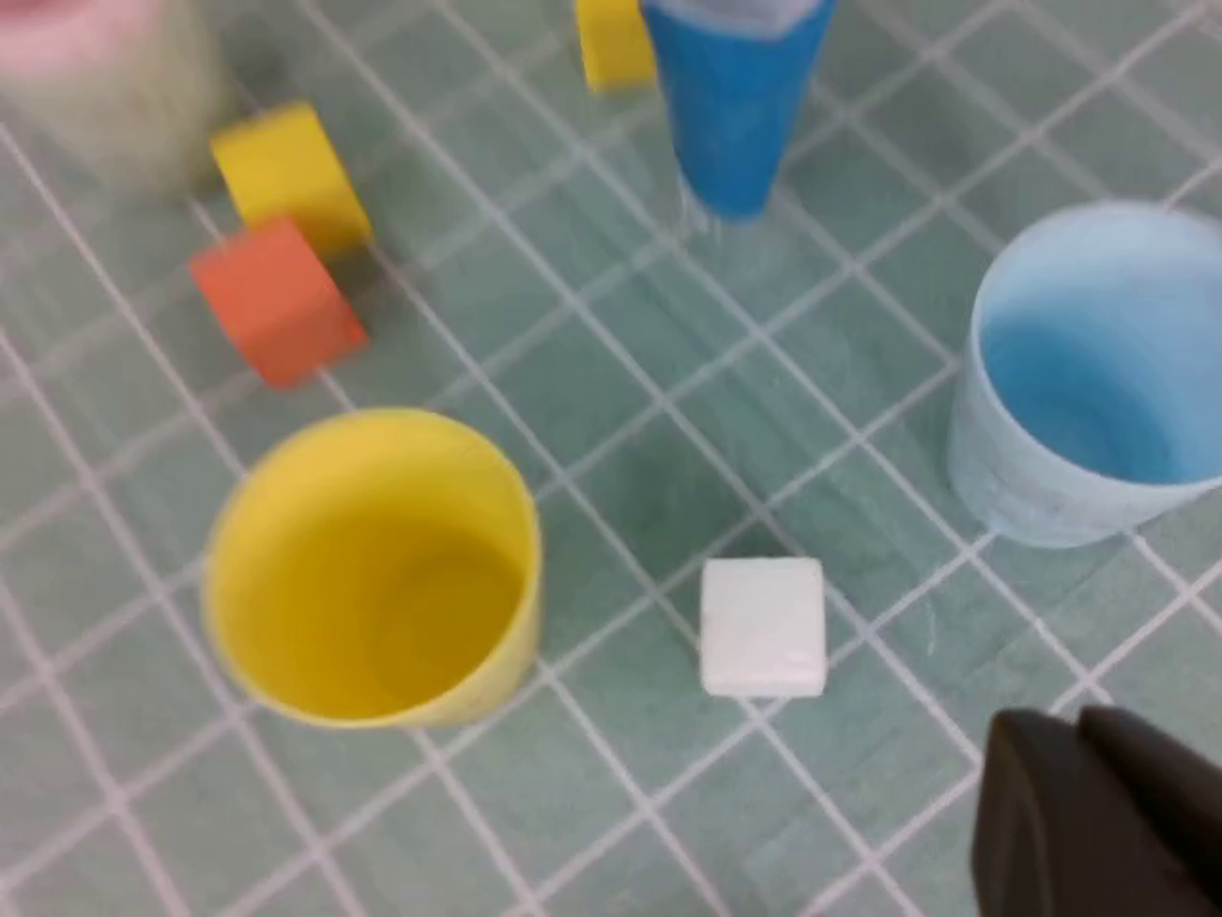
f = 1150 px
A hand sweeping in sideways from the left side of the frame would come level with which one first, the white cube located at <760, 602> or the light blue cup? The white cube
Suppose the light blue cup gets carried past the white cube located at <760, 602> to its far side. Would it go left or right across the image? Left
